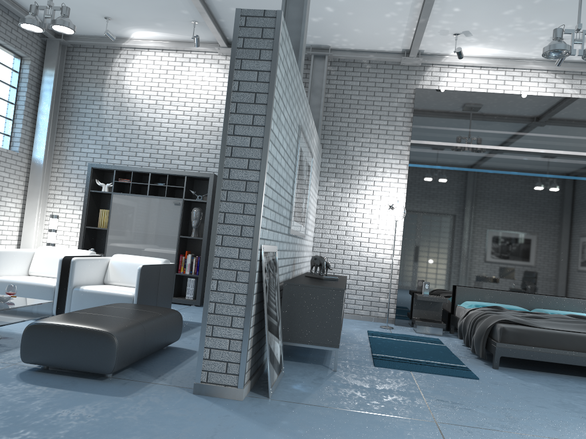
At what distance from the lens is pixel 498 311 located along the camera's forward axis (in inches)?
237

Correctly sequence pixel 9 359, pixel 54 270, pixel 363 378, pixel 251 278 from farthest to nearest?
pixel 54 270
pixel 363 378
pixel 9 359
pixel 251 278

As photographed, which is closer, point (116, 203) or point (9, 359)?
point (9, 359)

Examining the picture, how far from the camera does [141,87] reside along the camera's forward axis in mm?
8161

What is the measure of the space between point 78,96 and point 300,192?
5.04 meters

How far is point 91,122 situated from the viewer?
8217mm

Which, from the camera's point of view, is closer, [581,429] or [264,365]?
[581,429]

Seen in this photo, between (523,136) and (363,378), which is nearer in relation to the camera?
(363,378)

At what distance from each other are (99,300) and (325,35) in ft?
15.4

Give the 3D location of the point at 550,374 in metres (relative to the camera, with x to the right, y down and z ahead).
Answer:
(2.50, 1.51, 4.94)

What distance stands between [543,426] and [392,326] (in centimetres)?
400

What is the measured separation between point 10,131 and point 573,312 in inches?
335

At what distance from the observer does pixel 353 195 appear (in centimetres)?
765

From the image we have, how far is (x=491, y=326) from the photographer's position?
5.16 metres

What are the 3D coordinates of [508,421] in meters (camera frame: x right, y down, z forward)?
(1.39, 1.30, 3.27)

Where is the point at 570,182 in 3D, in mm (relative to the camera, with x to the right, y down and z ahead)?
(3914, -529, 7163)

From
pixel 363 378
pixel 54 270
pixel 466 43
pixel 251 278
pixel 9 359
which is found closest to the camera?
pixel 251 278

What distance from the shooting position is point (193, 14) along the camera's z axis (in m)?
6.91

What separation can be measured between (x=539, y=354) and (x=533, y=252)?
267 centimetres

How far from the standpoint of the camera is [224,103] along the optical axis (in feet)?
26.2

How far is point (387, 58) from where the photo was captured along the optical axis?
7.48m

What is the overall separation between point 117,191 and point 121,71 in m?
2.07

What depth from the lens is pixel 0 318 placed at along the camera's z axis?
3.79 metres
